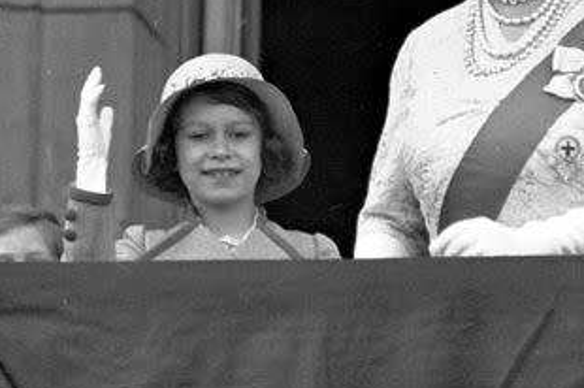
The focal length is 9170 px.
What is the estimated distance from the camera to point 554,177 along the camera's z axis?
56.1 ft

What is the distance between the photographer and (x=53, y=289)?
16542 mm

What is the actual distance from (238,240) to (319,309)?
1.78m

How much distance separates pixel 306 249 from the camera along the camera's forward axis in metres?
18.3

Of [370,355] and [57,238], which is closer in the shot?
[370,355]

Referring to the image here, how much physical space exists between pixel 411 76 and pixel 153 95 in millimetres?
4935

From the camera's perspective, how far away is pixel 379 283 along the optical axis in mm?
16320

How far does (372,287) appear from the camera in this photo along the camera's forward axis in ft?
53.5

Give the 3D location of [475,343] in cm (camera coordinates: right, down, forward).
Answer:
(32, 26, 1622)

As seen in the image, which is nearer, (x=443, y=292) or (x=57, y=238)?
(x=443, y=292)

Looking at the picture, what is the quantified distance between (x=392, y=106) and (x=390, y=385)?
1.45 m

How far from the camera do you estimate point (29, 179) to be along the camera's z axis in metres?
22.2

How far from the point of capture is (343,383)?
16305 mm

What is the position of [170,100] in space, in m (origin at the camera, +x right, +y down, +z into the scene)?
(-0.24, -0.18, 18.17)

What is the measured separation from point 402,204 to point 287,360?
1.26 metres

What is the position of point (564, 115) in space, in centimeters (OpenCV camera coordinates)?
(51, -15, 1711)

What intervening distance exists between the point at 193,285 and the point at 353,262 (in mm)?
301

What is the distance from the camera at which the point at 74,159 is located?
22.2m

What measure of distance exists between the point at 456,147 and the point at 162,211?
507 cm

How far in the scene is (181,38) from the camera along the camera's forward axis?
23005 millimetres
